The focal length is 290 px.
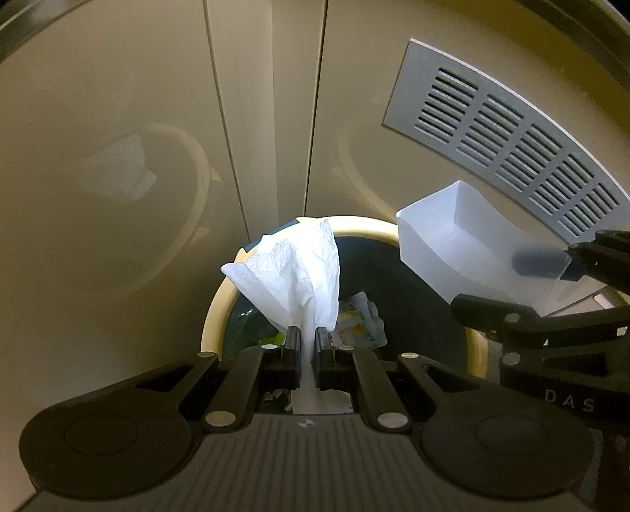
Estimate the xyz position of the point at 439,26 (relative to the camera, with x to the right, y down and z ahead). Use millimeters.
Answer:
(77, -144, 122)

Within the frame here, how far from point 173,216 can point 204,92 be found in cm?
10.0

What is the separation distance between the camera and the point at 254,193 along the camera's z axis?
0.330 metres

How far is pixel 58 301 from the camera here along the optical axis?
0.134 metres

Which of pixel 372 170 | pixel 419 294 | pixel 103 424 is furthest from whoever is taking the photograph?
pixel 419 294

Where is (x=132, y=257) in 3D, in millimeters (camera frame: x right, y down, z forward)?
(-133, -6, 192)

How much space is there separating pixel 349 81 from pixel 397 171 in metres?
0.090

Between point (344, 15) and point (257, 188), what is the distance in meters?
0.221

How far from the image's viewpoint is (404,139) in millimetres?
213

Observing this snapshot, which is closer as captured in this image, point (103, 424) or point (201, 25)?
point (103, 424)

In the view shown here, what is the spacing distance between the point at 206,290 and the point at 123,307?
5.36 inches

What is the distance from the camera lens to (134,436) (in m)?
0.047

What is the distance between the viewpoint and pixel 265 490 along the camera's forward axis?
40 millimetres

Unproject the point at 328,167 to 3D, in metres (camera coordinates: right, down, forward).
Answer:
(0.018, -0.099, 0.289)

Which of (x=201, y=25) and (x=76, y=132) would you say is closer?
(x=76, y=132)

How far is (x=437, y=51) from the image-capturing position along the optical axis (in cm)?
13.7

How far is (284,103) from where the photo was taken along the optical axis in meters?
0.242

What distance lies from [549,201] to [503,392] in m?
0.189

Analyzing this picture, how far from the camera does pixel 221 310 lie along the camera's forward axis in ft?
0.870

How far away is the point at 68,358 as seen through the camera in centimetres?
15.6

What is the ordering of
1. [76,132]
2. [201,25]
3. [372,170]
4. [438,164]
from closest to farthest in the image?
[76,132]
[201,25]
[438,164]
[372,170]

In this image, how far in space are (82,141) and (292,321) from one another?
15.0 centimetres

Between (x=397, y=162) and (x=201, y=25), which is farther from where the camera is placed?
(x=397, y=162)
